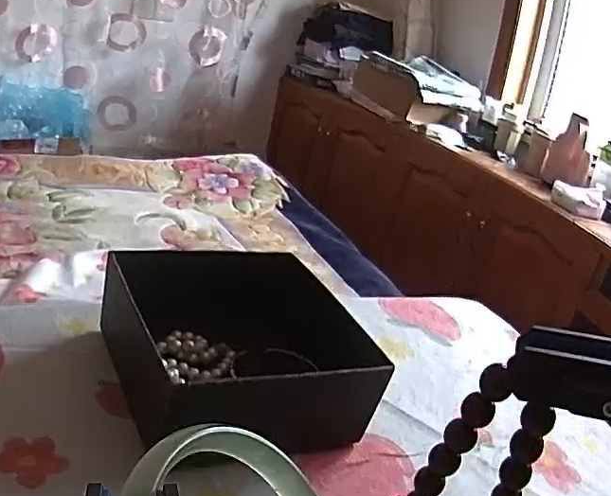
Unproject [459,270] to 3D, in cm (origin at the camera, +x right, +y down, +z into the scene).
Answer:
(45.8, 5.0, 168.3)

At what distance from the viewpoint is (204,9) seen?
207.3 centimetres

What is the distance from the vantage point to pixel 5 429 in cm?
25.1

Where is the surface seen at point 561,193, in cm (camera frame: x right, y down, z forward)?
(69.0, -16.7, 145.2)

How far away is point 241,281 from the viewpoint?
1.254 feet

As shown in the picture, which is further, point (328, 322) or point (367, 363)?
point (328, 322)

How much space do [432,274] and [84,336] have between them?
1.53m

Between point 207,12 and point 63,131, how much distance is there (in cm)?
71.3

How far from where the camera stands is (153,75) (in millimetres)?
2096

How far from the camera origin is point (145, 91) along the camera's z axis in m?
2.10

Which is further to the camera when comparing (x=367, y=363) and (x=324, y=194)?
(x=324, y=194)

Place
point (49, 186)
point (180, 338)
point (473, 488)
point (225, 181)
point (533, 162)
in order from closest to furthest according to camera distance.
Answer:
point (473, 488), point (180, 338), point (49, 186), point (225, 181), point (533, 162)

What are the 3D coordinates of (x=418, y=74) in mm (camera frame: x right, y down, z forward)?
(388, -563, 1825)

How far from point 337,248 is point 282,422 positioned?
105.8cm

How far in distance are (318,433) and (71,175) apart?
1.18m

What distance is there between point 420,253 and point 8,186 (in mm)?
1205

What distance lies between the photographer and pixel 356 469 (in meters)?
0.31

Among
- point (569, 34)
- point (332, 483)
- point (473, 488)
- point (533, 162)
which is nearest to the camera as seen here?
point (332, 483)

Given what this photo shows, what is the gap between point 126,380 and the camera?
29.7cm

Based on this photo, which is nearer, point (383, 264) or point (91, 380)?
point (91, 380)

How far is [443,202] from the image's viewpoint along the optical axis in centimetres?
174.2

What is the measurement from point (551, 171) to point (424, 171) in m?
0.41

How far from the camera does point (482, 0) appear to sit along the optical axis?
79.99 inches
